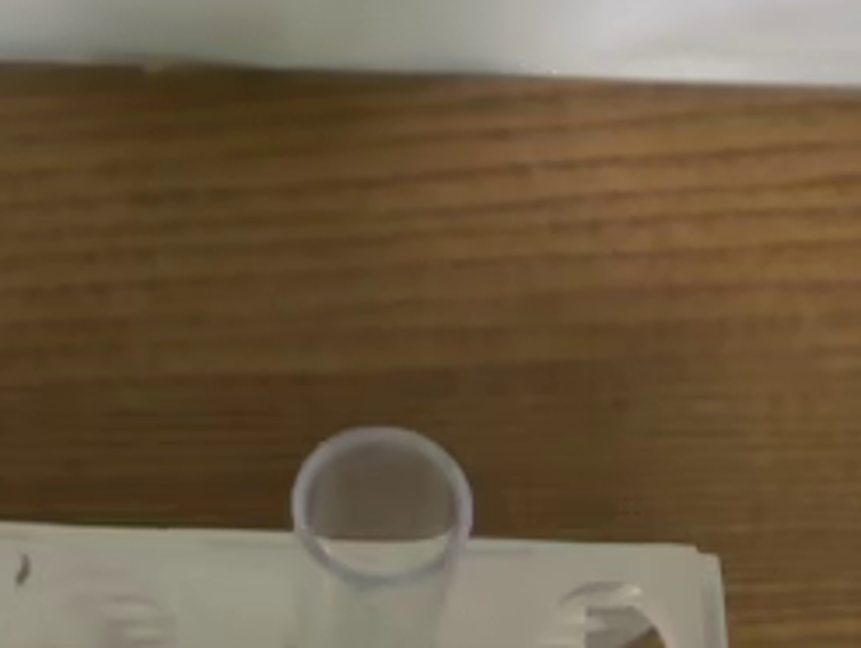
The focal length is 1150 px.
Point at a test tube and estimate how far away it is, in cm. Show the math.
Position in the image: (379, 646)
Opposite edges: (302, 570), (453, 570)
Span in the image = 453 - 302 = 151 px
Actual span ≈ 1.9 cm
Depth = focal length * actual span / span in the image = 1150 * 1.9 / 151 = 14.5 cm
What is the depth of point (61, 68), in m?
0.275
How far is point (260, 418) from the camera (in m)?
0.244
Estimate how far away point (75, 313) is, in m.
0.250
